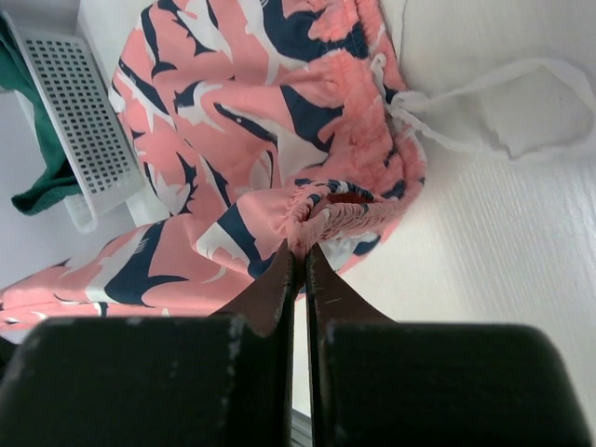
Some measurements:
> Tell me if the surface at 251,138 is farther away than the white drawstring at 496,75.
Yes.
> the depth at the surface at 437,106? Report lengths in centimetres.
23.0 centimetres.
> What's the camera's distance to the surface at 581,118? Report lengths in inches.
7.0 inches.
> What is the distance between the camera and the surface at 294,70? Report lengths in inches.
11.7 inches.
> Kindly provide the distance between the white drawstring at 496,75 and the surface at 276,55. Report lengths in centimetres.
18.5 centimetres.
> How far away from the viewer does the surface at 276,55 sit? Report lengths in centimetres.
31.2 centimetres.
